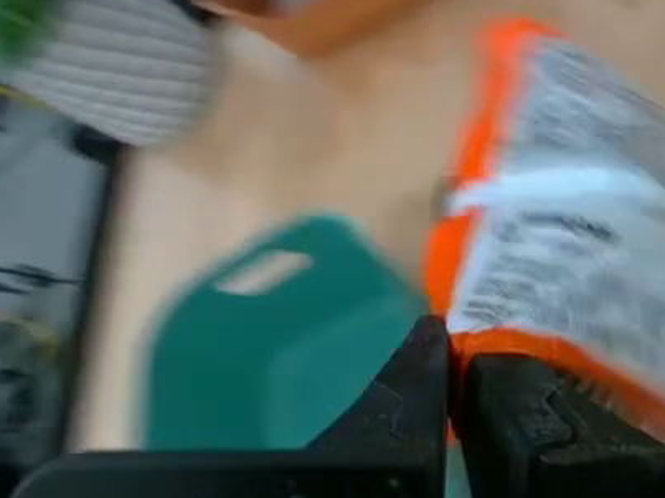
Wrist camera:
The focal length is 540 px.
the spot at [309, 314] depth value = 292mm
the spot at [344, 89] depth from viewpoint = 375mm
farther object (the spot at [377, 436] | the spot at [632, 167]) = the spot at [632, 167]
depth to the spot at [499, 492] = 70mm
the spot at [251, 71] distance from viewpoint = 468mm
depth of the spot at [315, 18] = 371mm
